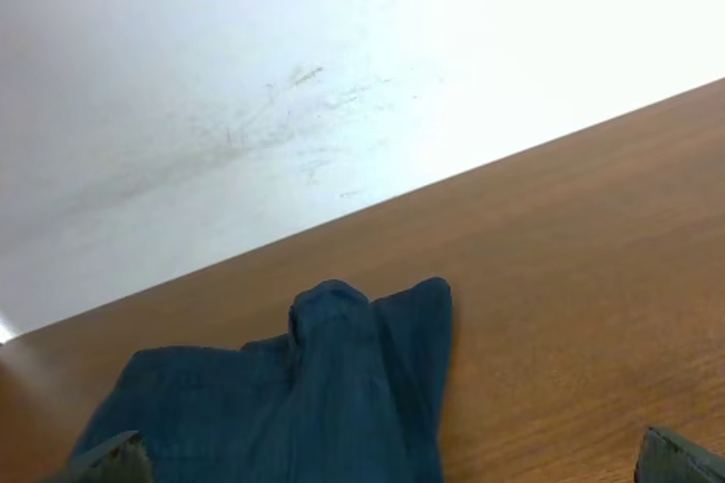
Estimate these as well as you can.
Operator: Where does the cloth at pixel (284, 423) sit, left or right, with respect to the gripper? Tell me briefly.
Robot: Left.
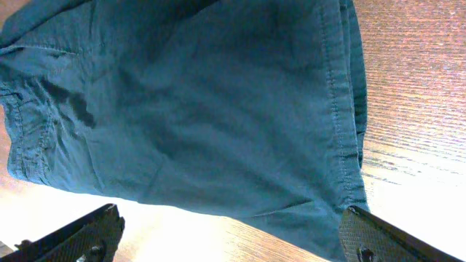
Operator: Where does the cloth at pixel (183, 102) sit, left or right, with respect to the gripper? Tell me briefly.
Robot: Left.
